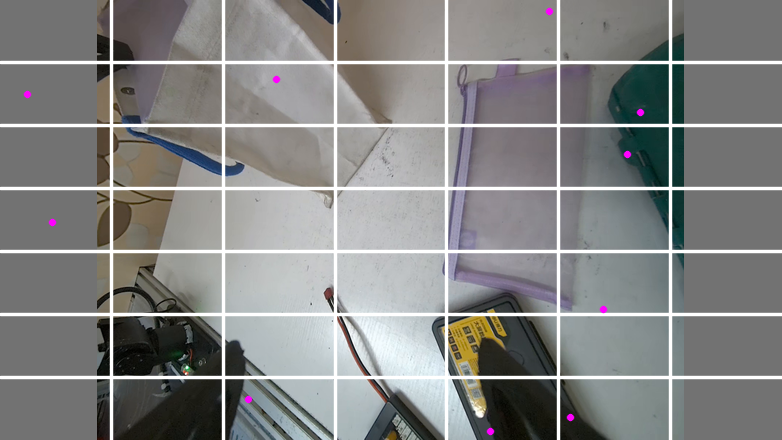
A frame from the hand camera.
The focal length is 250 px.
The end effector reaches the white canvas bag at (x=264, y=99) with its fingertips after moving 9.7 cm to the left, 7.5 cm up and 21.7 cm forward.
